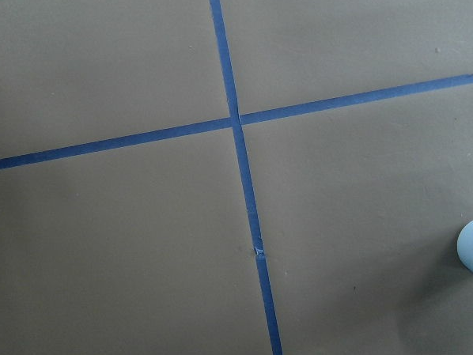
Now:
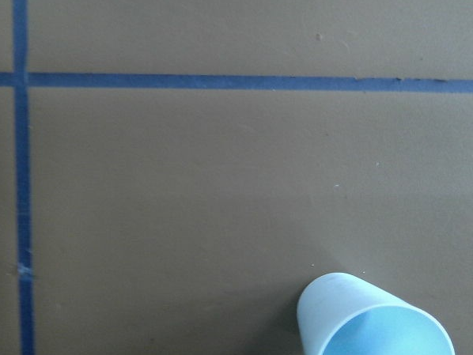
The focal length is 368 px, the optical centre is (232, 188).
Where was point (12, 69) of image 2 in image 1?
[229, 115]
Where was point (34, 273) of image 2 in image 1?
[266, 253]
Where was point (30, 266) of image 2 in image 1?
[262, 248]
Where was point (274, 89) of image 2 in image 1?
[411, 93]
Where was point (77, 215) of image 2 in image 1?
[288, 207]
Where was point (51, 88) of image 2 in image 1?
[258, 123]
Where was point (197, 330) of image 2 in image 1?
[385, 275]
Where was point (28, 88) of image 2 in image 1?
[242, 126]
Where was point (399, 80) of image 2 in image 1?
out of view
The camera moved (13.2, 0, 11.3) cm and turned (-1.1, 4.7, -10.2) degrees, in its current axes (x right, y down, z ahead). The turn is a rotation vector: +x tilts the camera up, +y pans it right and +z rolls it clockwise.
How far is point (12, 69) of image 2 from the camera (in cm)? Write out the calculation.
In image 1: (229, 115)
Lens distortion: small
Without the rotation = (229, 115) rotated by (1.1, -4.7, 10.2) degrees = (213, 105)
Disparity in x = 213 − 12 = 201 px
Pixels from centre = 213 − 232 = -19 px
Depth = (focal length × move right − pixels from centre × move ahead) ÷ disparity = (368 × 13.2 − (-19) × 11.3) ÷ 201 = (4857.6 − (-214.7)) ÷ 201 = 5072.3 ÷ 201 = 25.2 cm
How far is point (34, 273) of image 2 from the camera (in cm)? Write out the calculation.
In image 1: (266, 253)
Lens distortion: small
Without the rotation = (266, 253) rotated by (1.1, -4.7, 10.2) degrees = (224, 248)
Disparity in x = 224 − 34 = 190 px
Pixels from centre = 224 − 232 = -8 px
Depth = (focal length × move right − pixels from centre × move ahead) ÷ disparity = (368 × 13.2 − (-8) × 11.3) ÷ 190 = (4857.6 − (-90.4)) ÷ 190 = 4948 ÷ 190 = 26.0 cm
